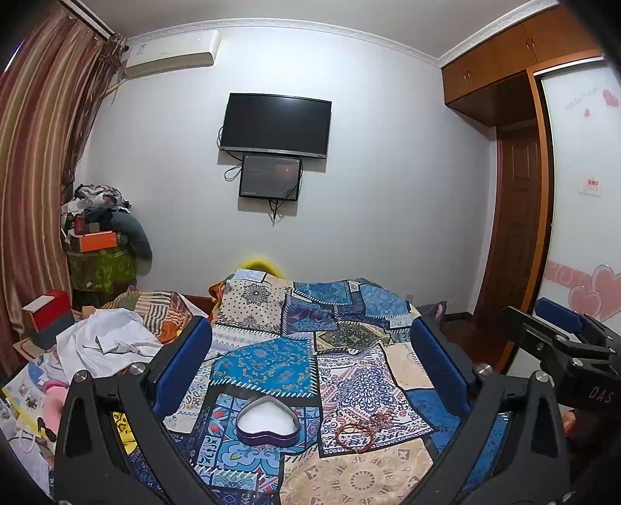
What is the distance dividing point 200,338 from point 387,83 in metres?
2.153

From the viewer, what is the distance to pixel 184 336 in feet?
0.283

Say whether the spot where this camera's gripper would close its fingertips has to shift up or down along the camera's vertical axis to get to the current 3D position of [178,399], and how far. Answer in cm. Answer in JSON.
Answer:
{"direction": "down", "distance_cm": 2.3}

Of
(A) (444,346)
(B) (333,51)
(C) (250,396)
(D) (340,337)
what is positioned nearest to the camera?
(A) (444,346)

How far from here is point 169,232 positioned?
5.109 ft

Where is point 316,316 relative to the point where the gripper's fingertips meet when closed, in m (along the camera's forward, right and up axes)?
(0.754, 0.019, -0.215)

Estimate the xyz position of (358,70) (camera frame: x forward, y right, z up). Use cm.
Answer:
(150.6, 38.5, 146.5)

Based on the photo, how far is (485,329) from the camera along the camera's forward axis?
1752 millimetres

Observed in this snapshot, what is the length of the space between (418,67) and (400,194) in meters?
1.297

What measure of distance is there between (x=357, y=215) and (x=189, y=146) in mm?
1352

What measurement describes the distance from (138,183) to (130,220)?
0.364m

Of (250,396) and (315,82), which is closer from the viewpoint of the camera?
(250,396)

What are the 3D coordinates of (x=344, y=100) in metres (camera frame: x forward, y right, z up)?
(1.549, 0.251, 1.138)

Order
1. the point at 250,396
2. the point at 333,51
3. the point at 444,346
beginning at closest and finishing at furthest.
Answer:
the point at 444,346
the point at 250,396
the point at 333,51

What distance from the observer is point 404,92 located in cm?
158.6

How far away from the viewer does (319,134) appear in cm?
151.7

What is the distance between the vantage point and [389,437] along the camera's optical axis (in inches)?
10.12

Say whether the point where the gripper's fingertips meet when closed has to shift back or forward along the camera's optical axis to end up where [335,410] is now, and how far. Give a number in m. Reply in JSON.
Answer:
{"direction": "forward", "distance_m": 0.203}

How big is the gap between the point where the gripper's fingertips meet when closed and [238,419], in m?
0.306

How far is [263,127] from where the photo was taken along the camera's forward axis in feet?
4.771

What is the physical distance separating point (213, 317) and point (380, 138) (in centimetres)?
165.2

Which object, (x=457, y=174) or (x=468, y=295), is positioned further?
(x=468, y=295)

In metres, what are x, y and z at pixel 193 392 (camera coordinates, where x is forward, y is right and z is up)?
(0.369, -0.234, -0.281)

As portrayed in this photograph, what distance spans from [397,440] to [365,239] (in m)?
1.597

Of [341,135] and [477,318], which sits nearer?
[341,135]

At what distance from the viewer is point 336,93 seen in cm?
152.9

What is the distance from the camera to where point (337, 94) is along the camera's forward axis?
1532 millimetres
